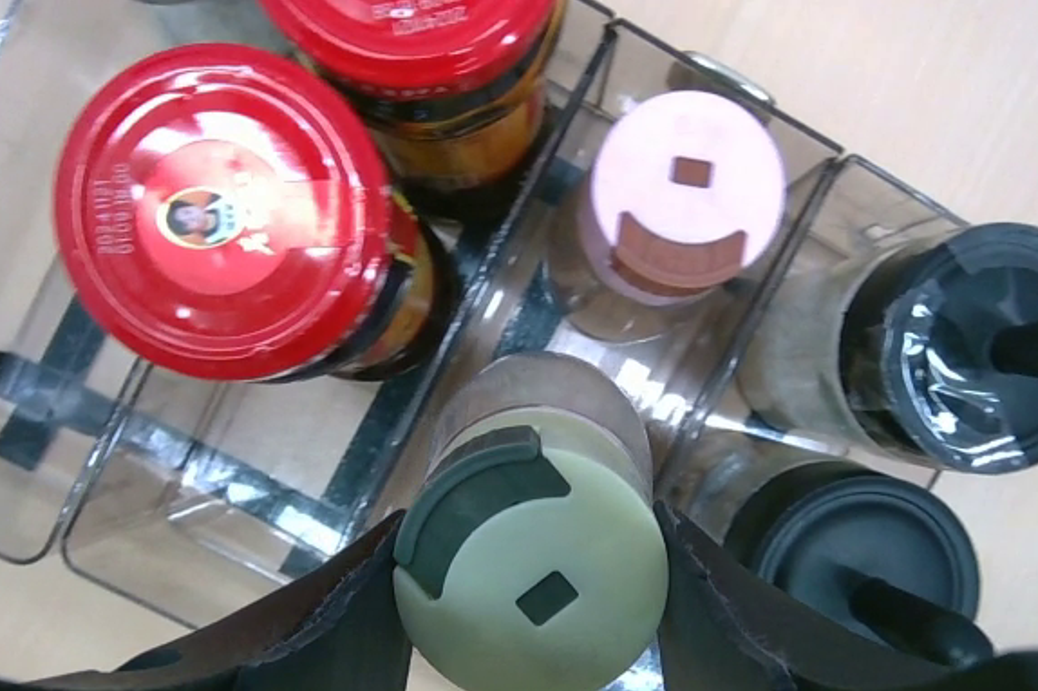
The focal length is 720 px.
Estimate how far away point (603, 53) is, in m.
0.214
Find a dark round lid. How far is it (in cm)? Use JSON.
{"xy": [834, 516], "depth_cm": 17.1}
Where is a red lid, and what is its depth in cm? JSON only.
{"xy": [223, 208], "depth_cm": 13.6}
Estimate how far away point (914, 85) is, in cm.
27.8
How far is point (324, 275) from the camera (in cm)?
13.8
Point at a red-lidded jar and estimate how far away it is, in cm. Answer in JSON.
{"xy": [440, 69], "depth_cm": 13.9}
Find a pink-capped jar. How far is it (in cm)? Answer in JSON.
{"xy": [677, 208], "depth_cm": 16.8}
